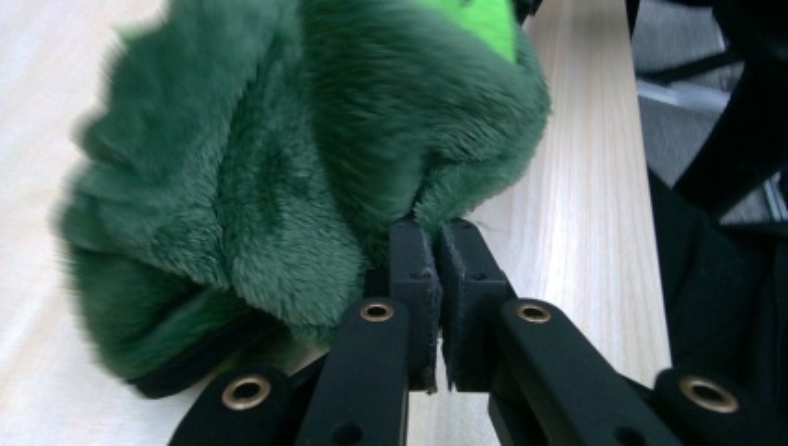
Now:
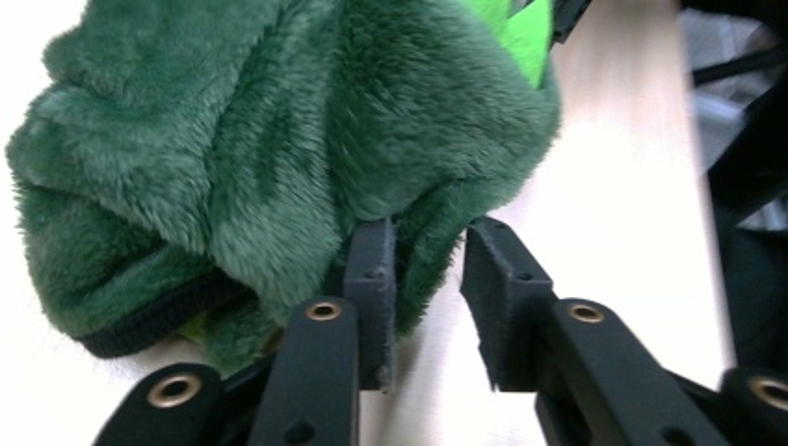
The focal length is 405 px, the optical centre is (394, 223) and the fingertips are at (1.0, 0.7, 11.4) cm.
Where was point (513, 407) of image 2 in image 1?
[468, 410]
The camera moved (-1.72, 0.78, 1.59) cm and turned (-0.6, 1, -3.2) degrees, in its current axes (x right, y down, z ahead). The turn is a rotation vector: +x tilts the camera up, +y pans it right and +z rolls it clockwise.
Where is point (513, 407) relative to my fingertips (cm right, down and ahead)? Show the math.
Match in image 1: (468, 410)
Lens distortion: small
Corrected for the turn = (468, 410) rotated by (0.6, -1, 3.2) degrees = (450, 408)
Disparity in x = 450 - 513 = -63 px
Pixels from centre = 450 - 394 = 56 px
Depth = (focal length · move right - pixels from centre · move ahead) / disparity = (405 · (-1.72) - 56 · 1.59) / (-63) = (-696.6 - 89.04) / (-63) = -785.64 / (-63) = 12.5 cm
Right of the camera = (x - centre x) · depth / focal length = (513 - 394) · 12.5 / 405 = 3.7 cm
Down from the camera = (y - centre y) · depth / focal length = (407 - 223) · 12.5 / 405 = 5.7 cm
From the fingertips = (right, down, depth) - fingertips = (3.7, 5.7, 12.5) - (1.0, 0.7, 11.4) = (2.7, 5.0, 1.1) cm
Between the fingers? no
